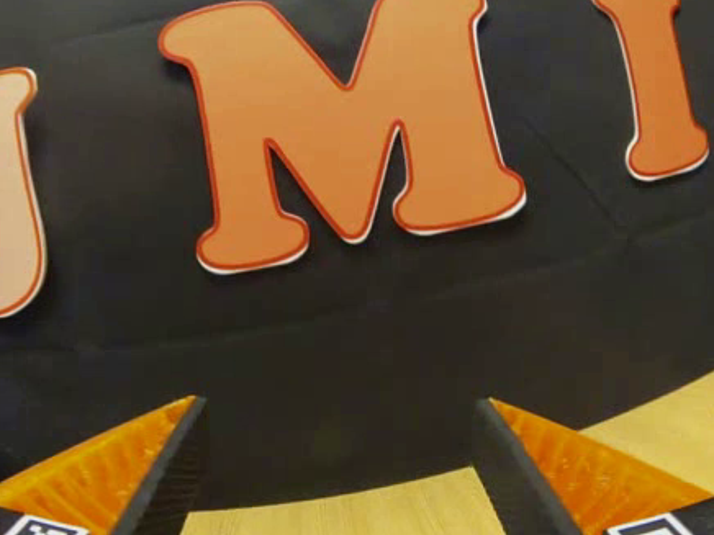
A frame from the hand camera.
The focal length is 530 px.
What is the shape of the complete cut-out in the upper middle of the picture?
It is shaped like the capital letter M.

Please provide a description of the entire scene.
Large orange cut-out letters with darker outlines are arranged across a black surface, and a paler letter shape is partly visible at the left edge. A light wood-coloured surface appears along the bottom and lower right. Two gripper fingers with orange pads and dark edges extend into view from the lower corners.

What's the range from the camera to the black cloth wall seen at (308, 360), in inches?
Approximately 23.8 inches.

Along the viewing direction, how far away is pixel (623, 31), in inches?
Approximately 22.2 inches.

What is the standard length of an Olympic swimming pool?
An Olympic swimming pool is 50 metres long.

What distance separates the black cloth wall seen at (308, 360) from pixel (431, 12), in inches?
Approximately 18.9 inches.

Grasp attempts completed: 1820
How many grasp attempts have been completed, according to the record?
A total of 1820 grasp attempts have been completed.

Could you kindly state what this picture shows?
The picture shows large cut-out letters on a black surface, with the two orange-padded fingers of a gripper in the foreground.

